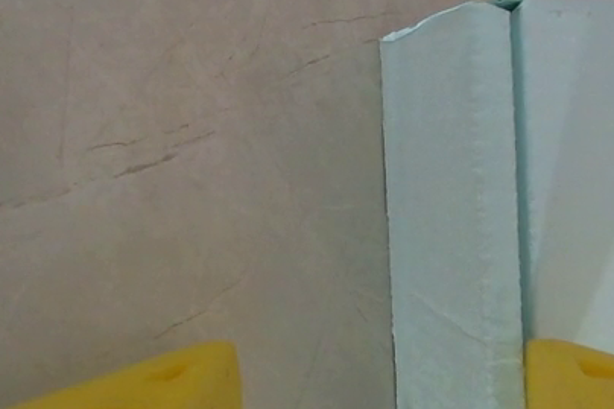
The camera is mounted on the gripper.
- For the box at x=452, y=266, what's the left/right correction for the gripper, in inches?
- Right by 0.5 inches
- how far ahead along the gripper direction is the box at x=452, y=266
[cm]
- 1.1 centimeters
